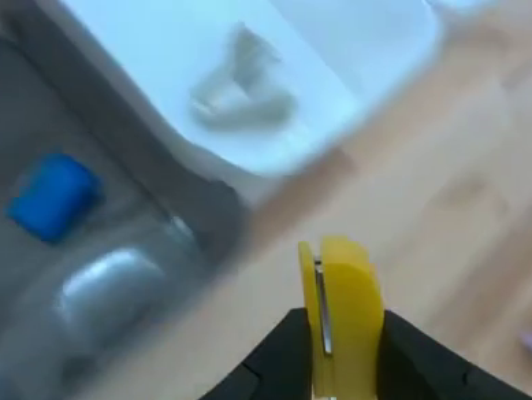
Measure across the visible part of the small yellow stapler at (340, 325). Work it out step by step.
Actual size ≈ 1.5 cm
Edges: (309, 329), (381, 322)
Size in pixels = √((381 − 309)² + (329 − 322)²) = 72 px
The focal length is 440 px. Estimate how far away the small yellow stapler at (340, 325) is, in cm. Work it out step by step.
Depth = focal length × actual size ÷ size in pixels = 440 × 1.5 ÷ 72 = 9.2 cm
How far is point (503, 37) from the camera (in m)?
0.345
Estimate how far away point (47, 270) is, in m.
0.210
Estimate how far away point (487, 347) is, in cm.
27.6
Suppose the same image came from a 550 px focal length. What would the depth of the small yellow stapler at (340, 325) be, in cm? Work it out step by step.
Depth = focal length × actual size ÷ size in pixels = 550 × 1.5 ÷ 72 = 11.5 cm
